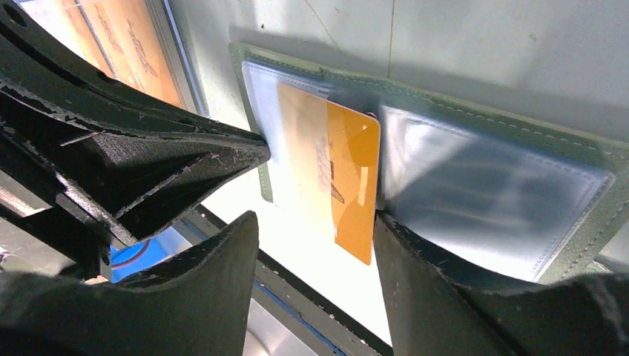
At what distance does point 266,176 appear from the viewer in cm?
20.4

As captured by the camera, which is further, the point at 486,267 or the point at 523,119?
the point at 486,267

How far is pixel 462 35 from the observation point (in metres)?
0.088

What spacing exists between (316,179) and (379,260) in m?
0.054

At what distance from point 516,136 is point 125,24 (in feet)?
0.692

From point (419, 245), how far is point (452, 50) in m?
0.059

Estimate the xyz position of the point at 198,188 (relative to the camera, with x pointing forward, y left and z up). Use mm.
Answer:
(168, 63, -5)

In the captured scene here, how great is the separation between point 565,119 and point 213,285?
0.101m

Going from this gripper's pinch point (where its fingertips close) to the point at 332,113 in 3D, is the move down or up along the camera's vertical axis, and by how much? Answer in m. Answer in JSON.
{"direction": "up", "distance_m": 0.044}

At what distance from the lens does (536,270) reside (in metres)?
0.112

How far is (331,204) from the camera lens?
164 mm

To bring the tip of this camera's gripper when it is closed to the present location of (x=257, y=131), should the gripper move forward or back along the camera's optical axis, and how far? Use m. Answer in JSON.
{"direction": "forward", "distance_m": 0.034}

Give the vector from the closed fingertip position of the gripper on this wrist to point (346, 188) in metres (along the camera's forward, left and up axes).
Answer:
(-0.001, -0.014, 0.013)

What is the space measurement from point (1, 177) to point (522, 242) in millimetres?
168

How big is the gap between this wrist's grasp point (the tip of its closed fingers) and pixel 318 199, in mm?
22

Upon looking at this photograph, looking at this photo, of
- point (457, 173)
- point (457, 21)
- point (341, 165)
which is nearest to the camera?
point (457, 21)

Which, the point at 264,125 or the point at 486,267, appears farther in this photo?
the point at 264,125

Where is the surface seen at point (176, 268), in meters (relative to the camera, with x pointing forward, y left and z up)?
(0.080, 0.036, -0.023)

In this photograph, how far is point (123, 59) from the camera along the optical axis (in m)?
0.242

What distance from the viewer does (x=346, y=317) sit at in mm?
259

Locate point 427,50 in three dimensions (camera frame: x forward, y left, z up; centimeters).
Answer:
(9.7, -3.4, 3.9)

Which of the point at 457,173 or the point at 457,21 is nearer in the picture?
the point at 457,21

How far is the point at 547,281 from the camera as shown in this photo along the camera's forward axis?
0.112 meters

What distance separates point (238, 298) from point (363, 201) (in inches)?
2.67

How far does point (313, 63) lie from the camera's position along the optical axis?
0.129 metres

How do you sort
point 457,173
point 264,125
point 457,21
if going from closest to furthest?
point 457,21
point 457,173
point 264,125

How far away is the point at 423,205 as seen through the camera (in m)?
0.131
